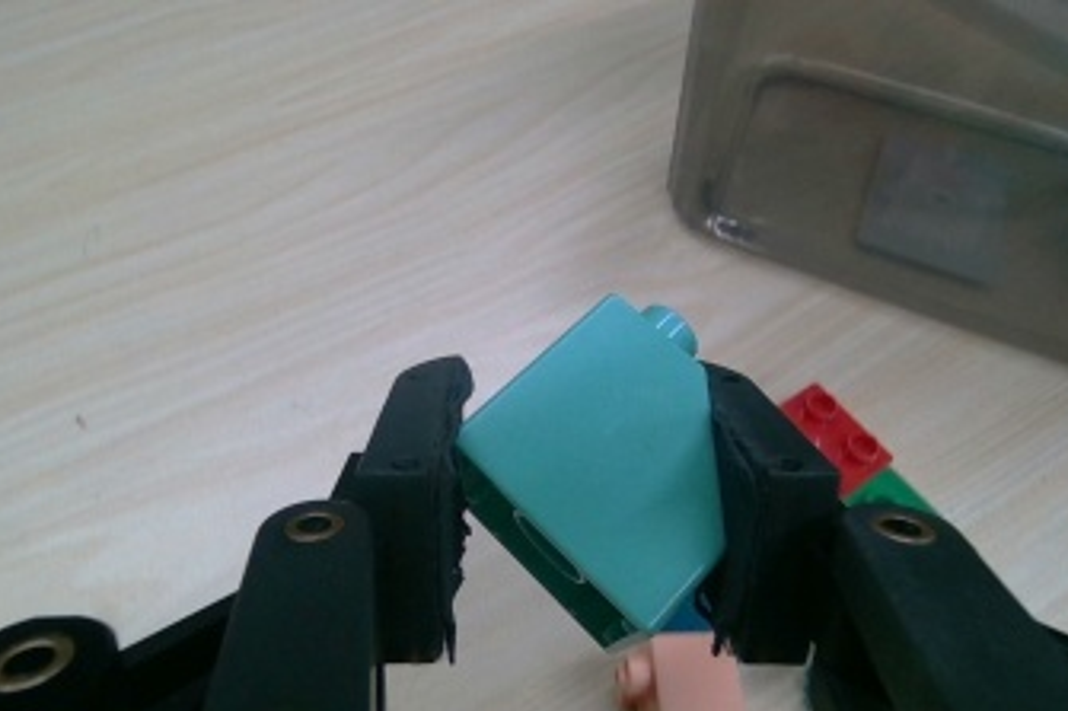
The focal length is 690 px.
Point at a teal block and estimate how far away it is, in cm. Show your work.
Location: (588, 441)
Endpoints: (533, 366), (711, 566)
Size in the image = √((711 - 533)² + (566 - 366)²) = 268 px
True size ≈ 3.4 cm
Distance = focal length × true size / size in the image = 690 × 3.4 / 268 = 8.8 cm
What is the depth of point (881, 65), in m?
0.32
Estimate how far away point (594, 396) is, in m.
0.09
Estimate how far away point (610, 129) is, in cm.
29.9
